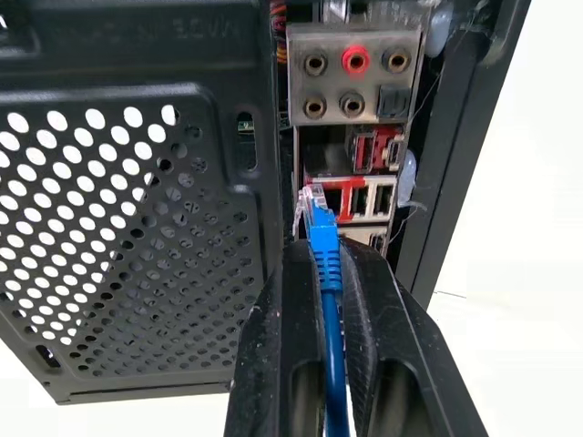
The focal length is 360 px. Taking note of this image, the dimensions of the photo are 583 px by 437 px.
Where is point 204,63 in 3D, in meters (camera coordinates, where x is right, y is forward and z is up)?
(-0.022, 0.096, 0.042)

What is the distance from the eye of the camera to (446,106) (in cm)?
10.7

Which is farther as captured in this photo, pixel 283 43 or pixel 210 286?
pixel 210 286

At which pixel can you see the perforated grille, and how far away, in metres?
[119,247], 0.130 metres

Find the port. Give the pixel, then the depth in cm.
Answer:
(334,198), 11.7 cm

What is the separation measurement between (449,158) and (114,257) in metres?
0.123

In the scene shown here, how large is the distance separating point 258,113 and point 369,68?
0.108ft

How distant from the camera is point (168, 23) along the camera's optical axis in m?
0.088

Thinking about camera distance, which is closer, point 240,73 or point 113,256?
point 240,73

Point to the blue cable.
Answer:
[327, 300]

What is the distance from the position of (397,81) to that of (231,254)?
0.080 metres

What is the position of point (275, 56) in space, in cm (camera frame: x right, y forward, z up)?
(-0.3, 9.7, 4.4)

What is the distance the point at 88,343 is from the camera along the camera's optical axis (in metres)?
0.156

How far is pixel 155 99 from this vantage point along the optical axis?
99 millimetres

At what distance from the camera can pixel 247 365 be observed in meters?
0.059

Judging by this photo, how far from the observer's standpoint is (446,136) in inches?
4.44

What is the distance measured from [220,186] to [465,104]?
0.260ft

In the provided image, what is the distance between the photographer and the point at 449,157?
0.117 meters

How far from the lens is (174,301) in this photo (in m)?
0.146
